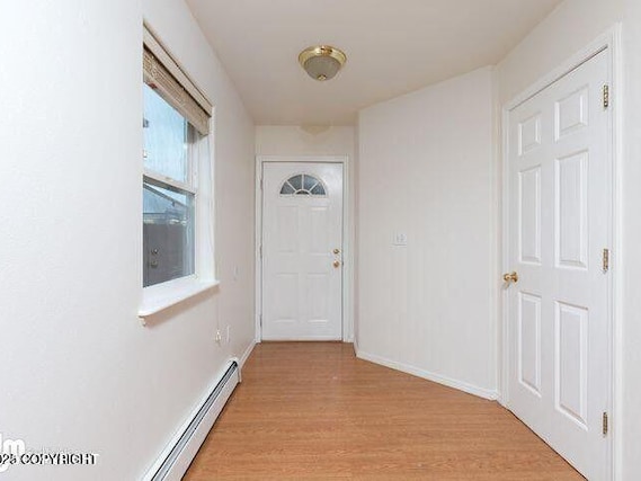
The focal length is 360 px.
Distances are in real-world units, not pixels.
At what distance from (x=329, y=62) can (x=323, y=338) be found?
2722 millimetres

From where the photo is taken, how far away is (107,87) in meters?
1.21

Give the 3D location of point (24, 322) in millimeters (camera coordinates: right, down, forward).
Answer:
(-683, 190, 869)

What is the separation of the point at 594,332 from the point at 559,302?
25cm

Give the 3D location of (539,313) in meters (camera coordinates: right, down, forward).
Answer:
(1.22, 0.41, 1.99)

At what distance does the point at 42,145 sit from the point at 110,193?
1.02 feet

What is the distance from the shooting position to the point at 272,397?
8.29 feet

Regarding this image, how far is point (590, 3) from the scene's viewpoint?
159 cm

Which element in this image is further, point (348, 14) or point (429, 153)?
point (429, 153)

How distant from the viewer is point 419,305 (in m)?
2.89

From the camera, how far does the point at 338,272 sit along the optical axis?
393cm

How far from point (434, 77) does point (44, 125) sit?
249 centimetres

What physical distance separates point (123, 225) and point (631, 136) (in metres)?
1.96

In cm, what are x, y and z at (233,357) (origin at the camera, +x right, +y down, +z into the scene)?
(-66, 90, 284)

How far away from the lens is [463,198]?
2609mm

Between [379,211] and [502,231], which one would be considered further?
[379,211]

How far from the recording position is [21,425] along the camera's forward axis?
2.84ft

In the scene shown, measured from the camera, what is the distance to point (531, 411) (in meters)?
2.05

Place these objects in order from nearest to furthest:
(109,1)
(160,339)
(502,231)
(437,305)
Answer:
(109,1) < (160,339) < (502,231) < (437,305)

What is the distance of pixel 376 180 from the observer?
10.6 feet

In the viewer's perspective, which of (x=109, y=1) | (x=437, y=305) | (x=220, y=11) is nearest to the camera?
(x=109, y=1)

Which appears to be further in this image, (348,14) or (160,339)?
(348,14)

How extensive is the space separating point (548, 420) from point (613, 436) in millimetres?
448
